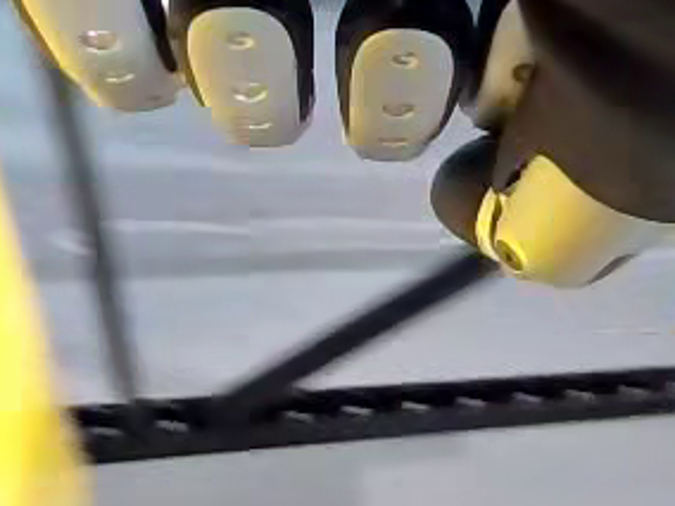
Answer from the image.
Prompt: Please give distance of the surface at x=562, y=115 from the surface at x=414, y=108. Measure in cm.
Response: Straight line: 4.1 cm.

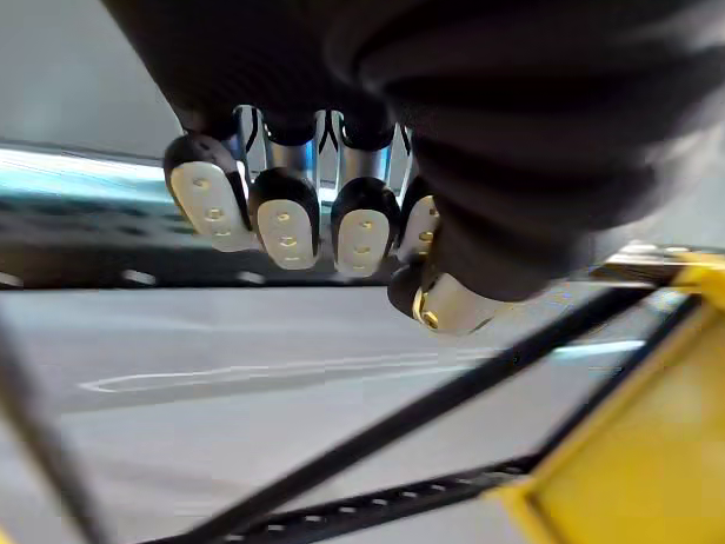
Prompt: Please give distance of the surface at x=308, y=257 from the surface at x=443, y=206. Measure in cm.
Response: Straight line: 5.8 cm.

